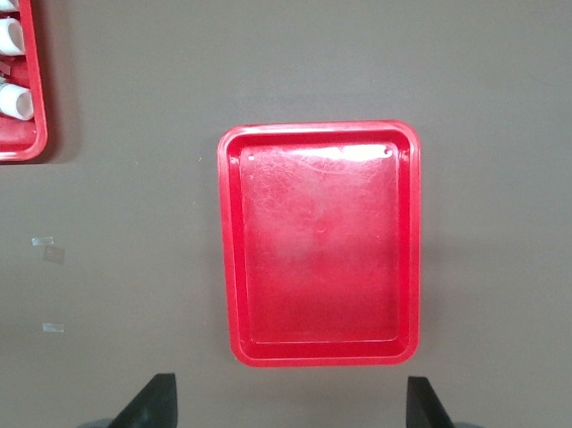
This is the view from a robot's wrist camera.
> how far to the tray at (320, 197) from gripper tips in each direction
I need it in centimeters.
Right: 1.3 centimeters, then up: 7.7 centimeters, then forward: 39.1 centimeters
